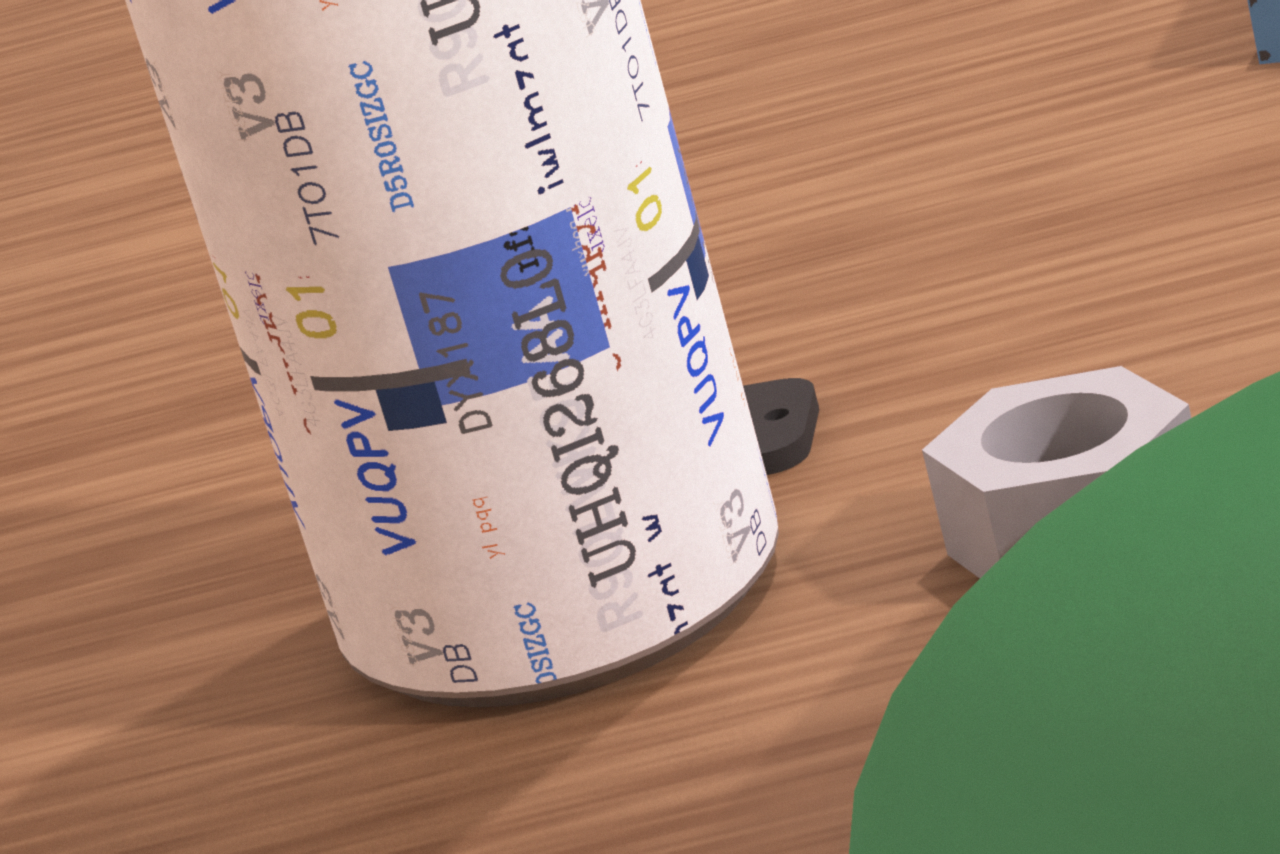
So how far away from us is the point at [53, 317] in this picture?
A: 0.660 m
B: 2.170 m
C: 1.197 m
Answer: A
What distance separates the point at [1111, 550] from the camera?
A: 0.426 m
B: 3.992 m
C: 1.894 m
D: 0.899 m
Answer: A
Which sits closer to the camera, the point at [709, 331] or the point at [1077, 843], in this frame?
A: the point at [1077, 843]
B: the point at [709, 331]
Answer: A
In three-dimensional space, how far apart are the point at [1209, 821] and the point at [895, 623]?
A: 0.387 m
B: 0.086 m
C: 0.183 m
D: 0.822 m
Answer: B
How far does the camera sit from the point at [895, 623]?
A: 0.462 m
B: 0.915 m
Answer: A
